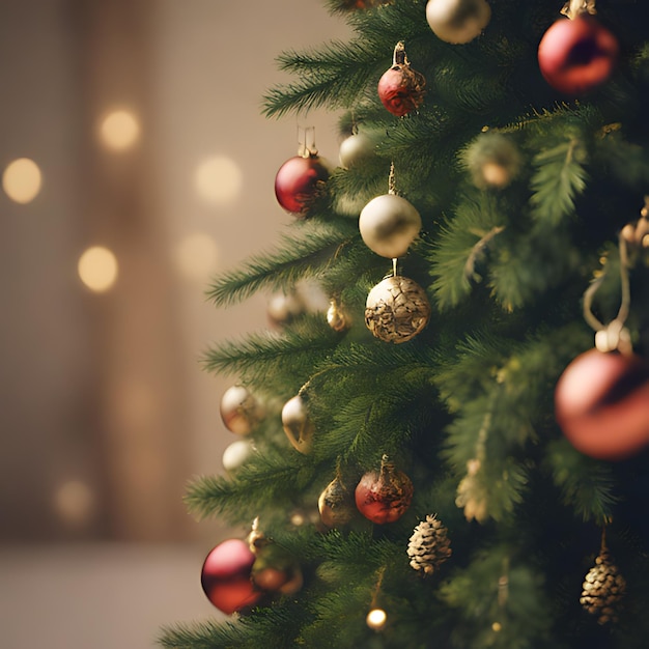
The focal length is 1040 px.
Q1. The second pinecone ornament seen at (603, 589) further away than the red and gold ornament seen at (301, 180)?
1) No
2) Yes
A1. 1

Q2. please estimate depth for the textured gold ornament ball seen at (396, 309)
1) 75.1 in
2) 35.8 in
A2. 2

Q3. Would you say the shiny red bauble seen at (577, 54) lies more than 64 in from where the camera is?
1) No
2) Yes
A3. 1

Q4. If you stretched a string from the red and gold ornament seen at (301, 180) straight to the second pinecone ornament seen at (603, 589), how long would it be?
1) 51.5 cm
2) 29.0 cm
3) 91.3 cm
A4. 1

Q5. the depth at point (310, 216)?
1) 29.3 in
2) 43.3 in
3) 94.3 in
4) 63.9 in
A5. 2

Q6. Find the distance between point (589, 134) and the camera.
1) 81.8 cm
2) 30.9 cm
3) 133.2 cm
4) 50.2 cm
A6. 1

